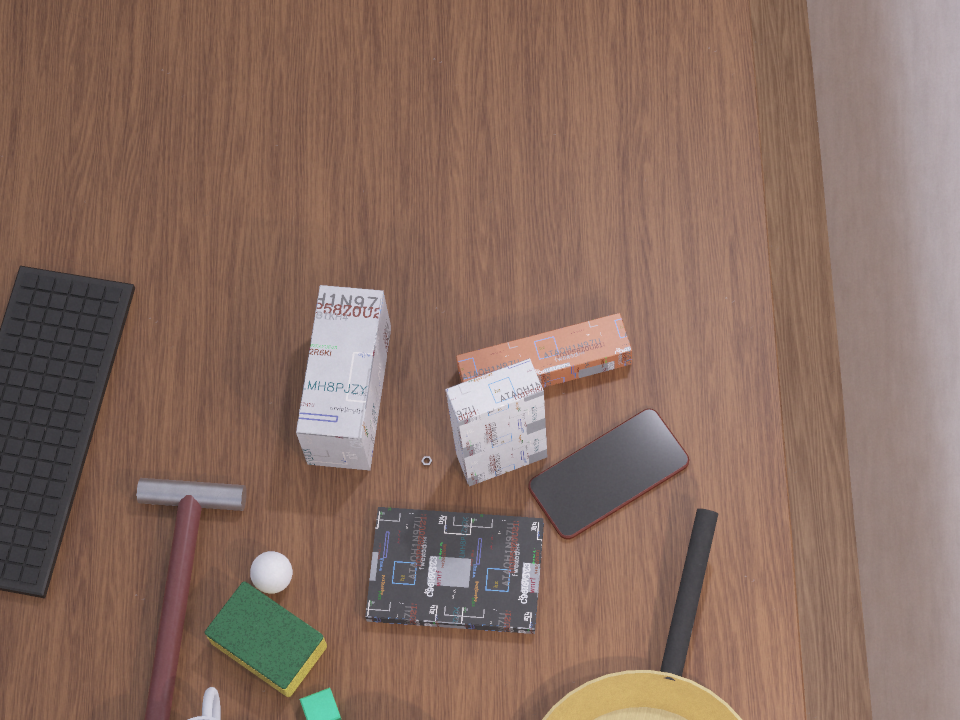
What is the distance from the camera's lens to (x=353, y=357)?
84.19 inches

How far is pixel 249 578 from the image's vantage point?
2151 mm

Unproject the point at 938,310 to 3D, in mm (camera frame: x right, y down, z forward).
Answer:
(499, -54, 2277)

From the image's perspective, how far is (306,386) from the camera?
2.128 metres

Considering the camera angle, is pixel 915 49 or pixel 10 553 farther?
pixel 915 49

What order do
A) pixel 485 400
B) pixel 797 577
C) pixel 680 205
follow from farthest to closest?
1. pixel 797 577
2. pixel 680 205
3. pixel 485 400

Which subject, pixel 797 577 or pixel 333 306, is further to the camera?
pixel 797 577

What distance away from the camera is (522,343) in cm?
219.8

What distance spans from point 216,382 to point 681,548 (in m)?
0.526

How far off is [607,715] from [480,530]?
0.228 m

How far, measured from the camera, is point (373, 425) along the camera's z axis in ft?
7.166

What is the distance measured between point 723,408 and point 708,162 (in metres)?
0.293

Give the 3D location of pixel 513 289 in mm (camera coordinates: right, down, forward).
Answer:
(36, -76, 2265)

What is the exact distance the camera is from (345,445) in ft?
6.984

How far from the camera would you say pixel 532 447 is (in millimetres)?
2144

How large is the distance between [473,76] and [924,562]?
765mm

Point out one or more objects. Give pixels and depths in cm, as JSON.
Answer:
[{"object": "phone", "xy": [608, 473], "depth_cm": 216.8}]

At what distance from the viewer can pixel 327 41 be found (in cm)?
240.0
